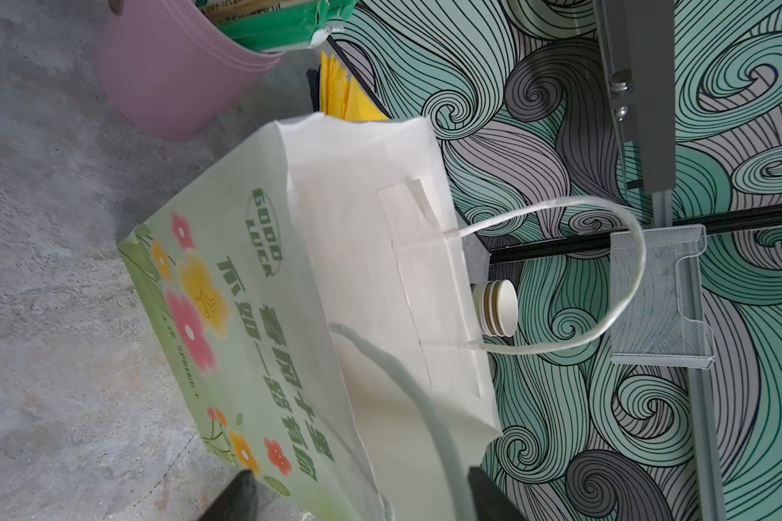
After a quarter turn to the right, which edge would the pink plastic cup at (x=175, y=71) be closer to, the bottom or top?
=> Top
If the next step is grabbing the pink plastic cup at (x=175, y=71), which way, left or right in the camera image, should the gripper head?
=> Left
